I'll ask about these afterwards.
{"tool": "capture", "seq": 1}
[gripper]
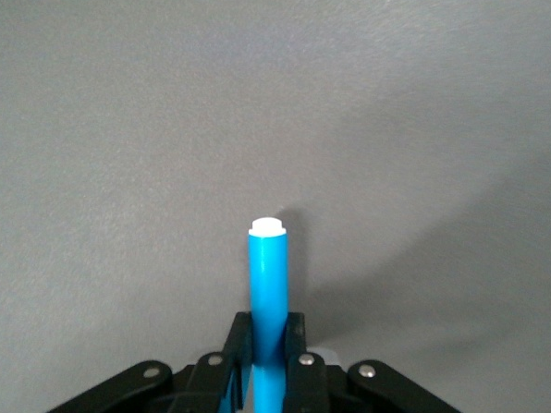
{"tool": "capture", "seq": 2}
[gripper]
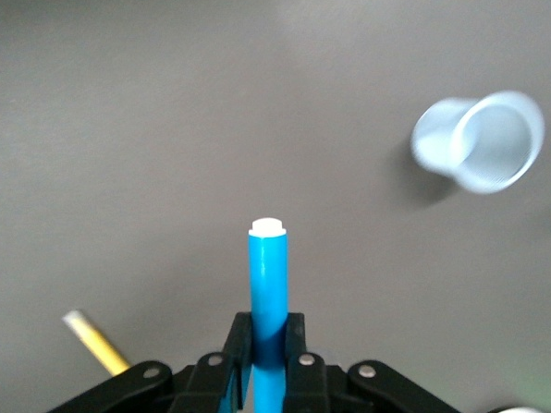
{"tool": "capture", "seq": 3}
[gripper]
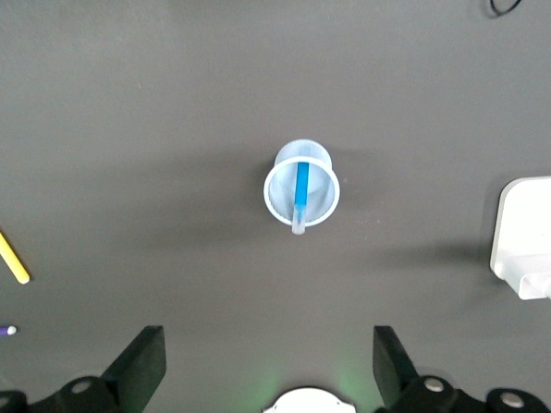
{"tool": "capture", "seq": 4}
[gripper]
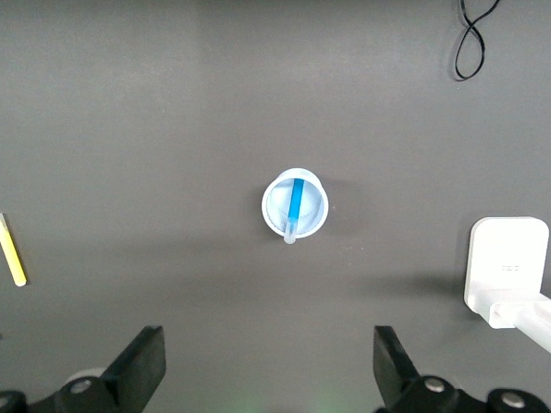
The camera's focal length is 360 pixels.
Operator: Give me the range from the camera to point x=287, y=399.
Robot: 66.8 cm
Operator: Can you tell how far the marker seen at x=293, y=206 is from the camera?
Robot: 50.1 cm
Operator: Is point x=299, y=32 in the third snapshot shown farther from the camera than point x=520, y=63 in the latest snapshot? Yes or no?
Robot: no
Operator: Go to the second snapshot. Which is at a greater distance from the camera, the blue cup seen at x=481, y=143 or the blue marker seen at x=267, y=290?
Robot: the blue cup
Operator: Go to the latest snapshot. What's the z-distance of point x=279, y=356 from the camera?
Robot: 64.8 cm
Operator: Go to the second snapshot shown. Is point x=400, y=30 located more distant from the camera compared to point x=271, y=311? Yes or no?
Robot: yes
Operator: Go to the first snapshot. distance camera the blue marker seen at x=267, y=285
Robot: 14.5 cm
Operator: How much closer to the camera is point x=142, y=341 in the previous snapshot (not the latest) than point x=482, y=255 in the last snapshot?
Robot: 43.1 cm
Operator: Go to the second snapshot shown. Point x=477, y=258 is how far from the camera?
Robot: 47.5 cm
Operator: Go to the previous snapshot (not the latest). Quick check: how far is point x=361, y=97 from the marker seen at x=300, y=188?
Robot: 14.8 cm
